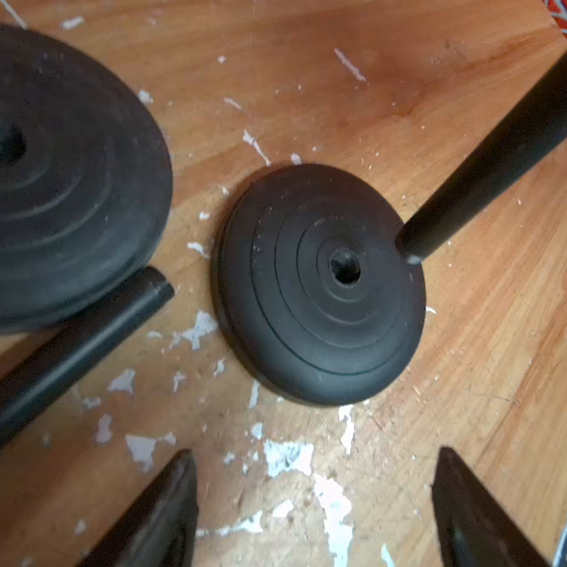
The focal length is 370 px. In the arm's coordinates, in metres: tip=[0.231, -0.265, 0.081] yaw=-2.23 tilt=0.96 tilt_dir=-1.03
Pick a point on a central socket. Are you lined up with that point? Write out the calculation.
Central socket: pixel (345, 269)
Going straight down, the gripper lands at: (241, 450)
Offset right in the picture ~ 0.044 m
Offset up in the picture ~ 0.077 m
Picture right, in the arm's axes = (cos(yaw), sin(yaw)) = (cos(-2.23), sin(-2.23)) = (-0.612, -0.790)
Picture up, in the arm's axes = (-sin(yaw), cos(yaw)) = (0.790, -0.612)
Move = offset right * picture right + offset up * picture up = 0.044 * (-0.612, -0.790) + 0.077 * (0.790, -0.612) = (0.034, -0.082) m
Target = tip + move = (0.231, -0.265) + (0.034, -0.082) = (0.265, -0.347) m
Length of the move = sqrt(0.034**2 + (-0.082)**2) = 0.089 m
Lined up (within 0.02 m)? 0.089 >= 0.02, so no
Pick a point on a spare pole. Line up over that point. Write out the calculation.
Spare pole: pixel (11, 389)
Going straight down, the gripper lands at: (241, 450)
Offset right in the picture ~ -0.077 m
Offset up in the picture ~ 0.018 m
Picture right, in the arm's axes = (cos(yaw), sin(yaw)) = (cos(-2.23), sin(-2.23)) = (-0.612, -0.790)
Picture up, in the arm's axes = (-sin(yaw), cos(yaw)) = (0.790, -0.612)
Move = offset right * picture right + offset up * picture up = -0.077 * (-0.612, -0.790) + 0.018 * (0.790, -0.612) = (0.061, 0.050) m
Target = tip + move = (0.231, -0.265) + (0.061, 0.050) = (0.292, -0.215) m
Length of the move = sqrt(0.061**2 + 0.050**2) = 0.079 m
Lined up to begin with (within 0.02 m)? 0.079 >= 0.02, so no
